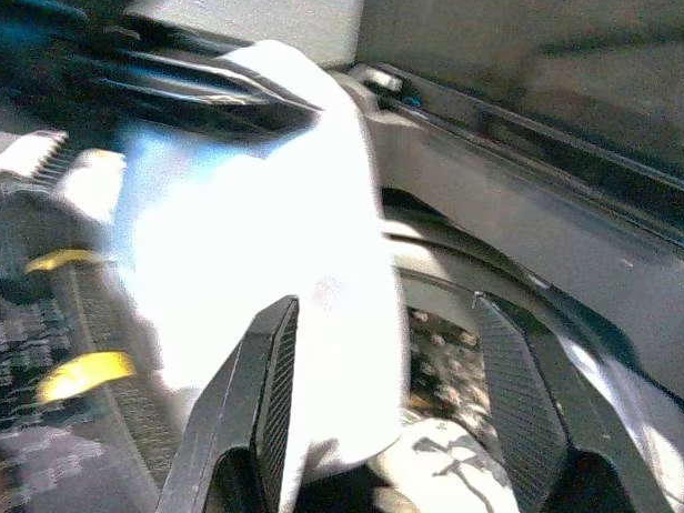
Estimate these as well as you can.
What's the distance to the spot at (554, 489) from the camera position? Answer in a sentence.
The spot at (554, 489) has a depth from the camera of 7.0 centimeters.
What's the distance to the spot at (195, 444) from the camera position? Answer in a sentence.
The spot at (195, 444) has a depth from the camera of 6.9 centimeters.
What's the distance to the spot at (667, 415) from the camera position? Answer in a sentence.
The spot at (667, 415) has a depth from the camera of 28.3 centimeters.
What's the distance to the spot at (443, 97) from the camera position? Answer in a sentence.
The spot at (443, 97) has a depth from the camera of 39.5 centimeters.
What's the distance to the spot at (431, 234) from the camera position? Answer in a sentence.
The spot at (431, 234) has a depth from the camera of 45.1 centimeters.
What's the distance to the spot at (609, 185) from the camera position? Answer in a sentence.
The spot at (609, 185) has a depth from the camera of 28.9 centimeters.
